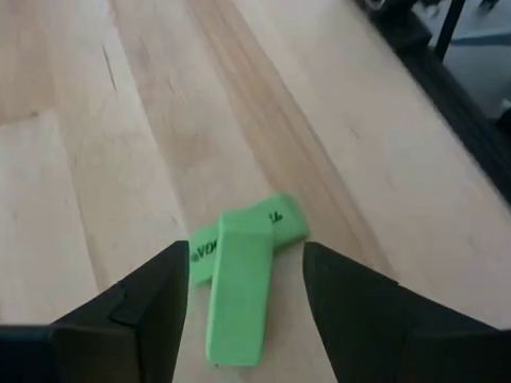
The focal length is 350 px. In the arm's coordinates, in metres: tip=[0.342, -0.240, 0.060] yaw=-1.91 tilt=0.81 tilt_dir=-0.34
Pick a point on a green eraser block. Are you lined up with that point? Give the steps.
Green eraser block: pixel (241, 282)
Where the gripper would land if lowered straight down: (241, 274)
Error right in the image ≈ 0.000 m
Error up in the image ≈ -0.002 m
Image right, in the arm's axes = (cos(yaw), sin(yaw)) = (cos(-1.91), sin(-1.91)) = (-0.333, -0.943)
Image up, in the arm's axes = (-sin(yaw), cos(yaw)) = (0.943, -0.333)
Move = error right × image right + error up × image up = 0.000 × (-0.333, -0.943) + (-0.002) × (0.943, -0.333) = (-0.002, 0.001) m
Target = tip + move = (0.342, -0.240) + (-0.002, 0.001) = (0.340, -0.239) m
Distance to move = √((-0.002)² + 0.001²) = 0.002 m
Lined up (within 0.02 m)? 0.002 < 0.02, so yes
